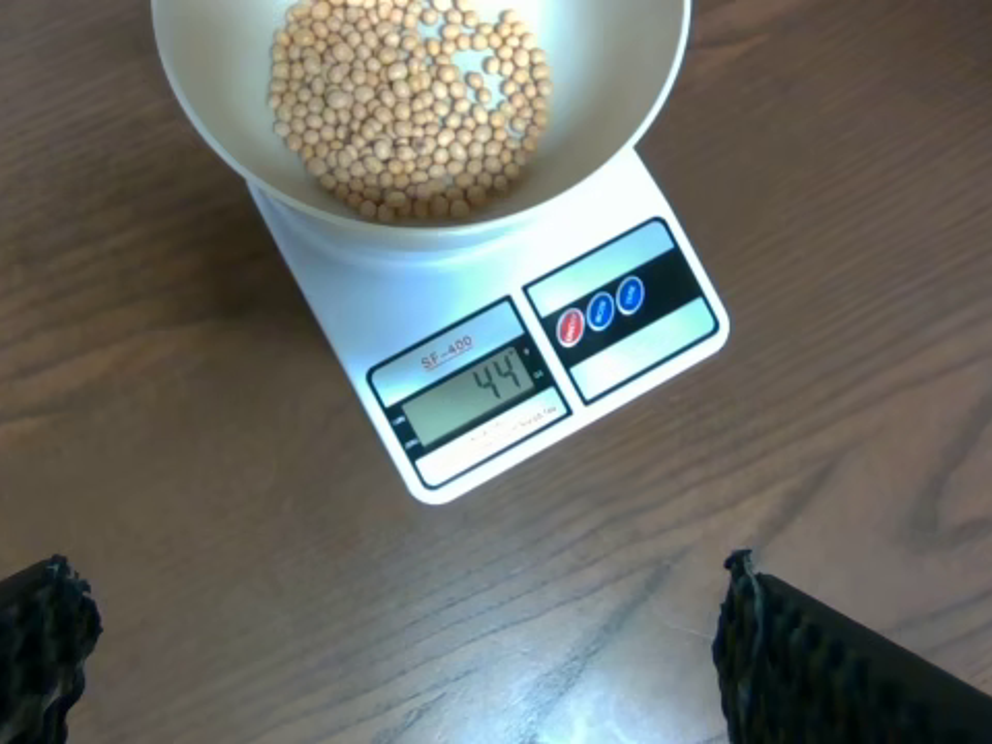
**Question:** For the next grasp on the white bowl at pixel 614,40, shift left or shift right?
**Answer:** Right.

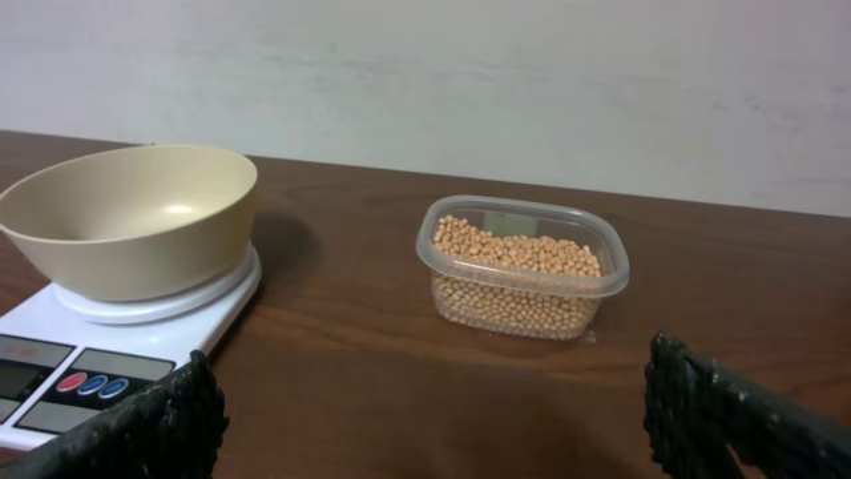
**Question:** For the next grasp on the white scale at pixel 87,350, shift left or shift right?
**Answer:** Left.

